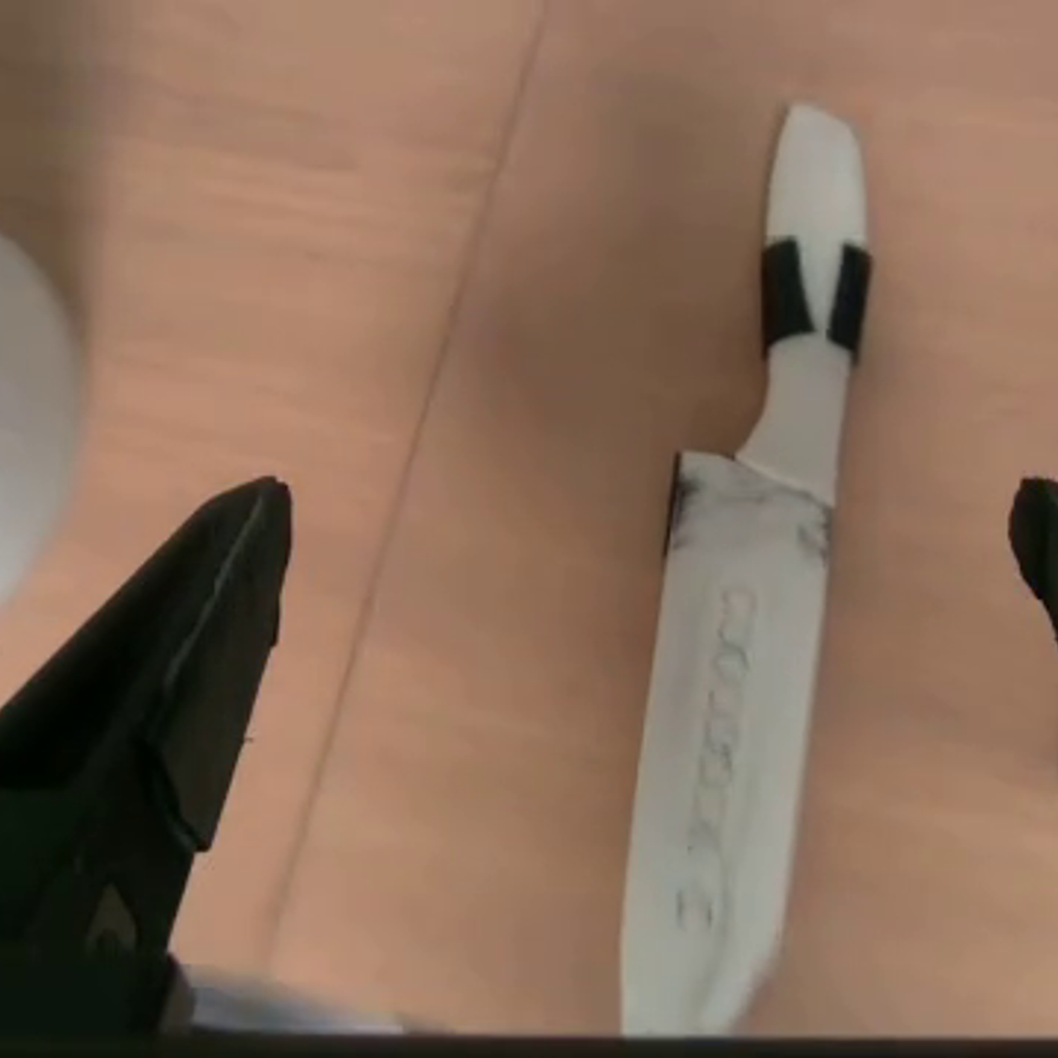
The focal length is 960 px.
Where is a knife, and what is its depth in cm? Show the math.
Position in the image: (750, 501)
Edges: (669, 563), (823, 583)
Span in pixels = sqrt((823 - 669)^2 + (583 - 563)^2) = 155 px
Physical span ≈ 4.4 cm
Distance = focal length * physical span / span in pixels = 960 * 4.4 / 155 = 27.3 cm
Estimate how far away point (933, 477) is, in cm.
27.8
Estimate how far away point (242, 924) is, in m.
0.25
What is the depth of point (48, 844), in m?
0.07
